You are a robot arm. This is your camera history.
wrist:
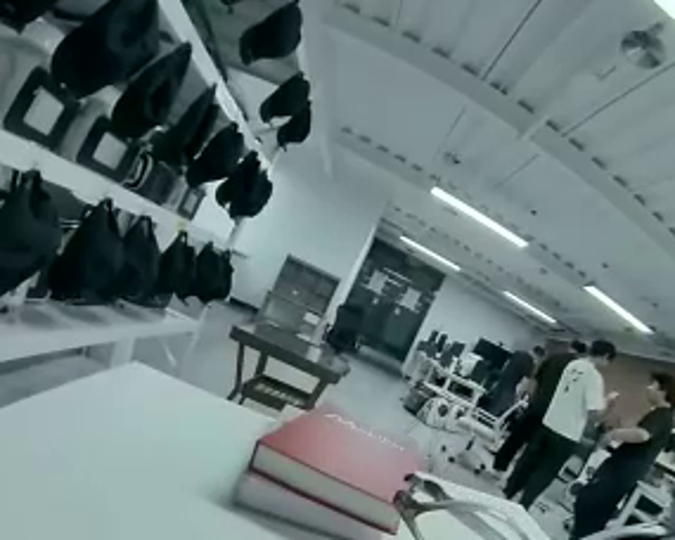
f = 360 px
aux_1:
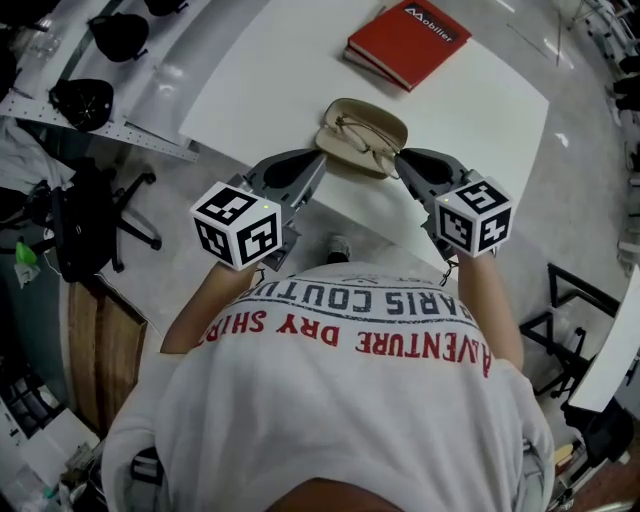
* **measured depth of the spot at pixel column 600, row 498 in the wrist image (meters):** 1.7
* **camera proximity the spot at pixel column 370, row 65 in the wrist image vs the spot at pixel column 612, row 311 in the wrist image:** spot at pixel column 370, row 65 in the wrist image
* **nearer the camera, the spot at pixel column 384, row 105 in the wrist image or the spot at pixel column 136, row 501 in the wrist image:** spot at pixel column 136, row 501 in the wrist image
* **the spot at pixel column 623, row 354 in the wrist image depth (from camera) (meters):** 3.8
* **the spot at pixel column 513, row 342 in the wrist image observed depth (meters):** 4.2
